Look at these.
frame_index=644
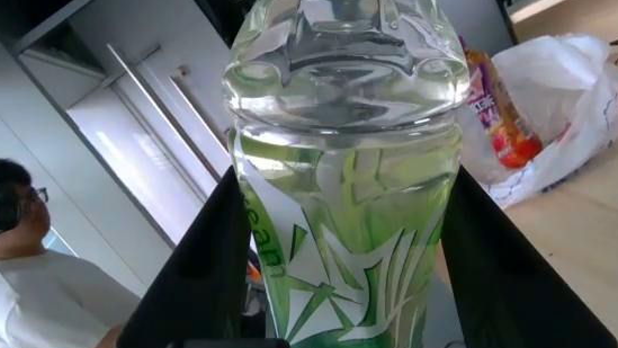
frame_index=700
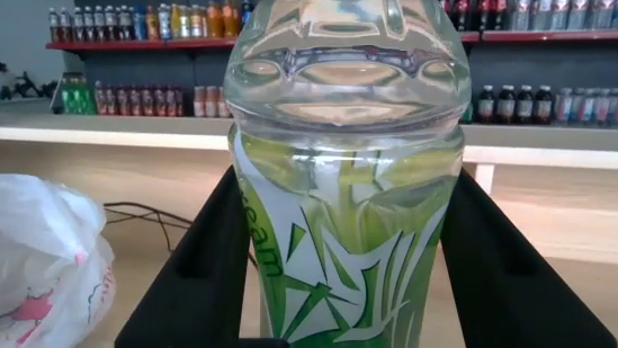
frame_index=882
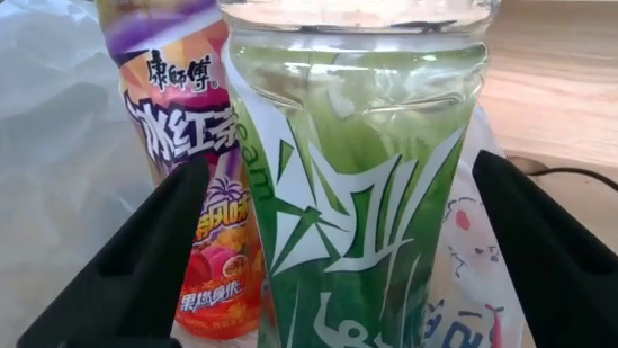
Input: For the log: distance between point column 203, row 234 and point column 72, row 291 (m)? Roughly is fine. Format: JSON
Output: {"estimate_m": 0.1}
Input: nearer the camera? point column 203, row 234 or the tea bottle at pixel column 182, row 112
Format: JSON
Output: {"estimate": "tea bottle at pixel column 182, row 112"}
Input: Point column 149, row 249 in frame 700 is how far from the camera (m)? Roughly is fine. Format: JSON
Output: {"estimate_m": 0.6}
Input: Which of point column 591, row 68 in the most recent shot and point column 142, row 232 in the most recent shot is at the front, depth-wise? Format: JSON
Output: {"estimate": "point column 142, row 232 in the most recent shot"}
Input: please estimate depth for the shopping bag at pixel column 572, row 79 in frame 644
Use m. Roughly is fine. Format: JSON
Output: {"estimate_m": 0.6}
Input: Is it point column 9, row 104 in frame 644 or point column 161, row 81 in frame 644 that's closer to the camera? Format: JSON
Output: {"estimate": "point column 9, row 104 in frame 644"}
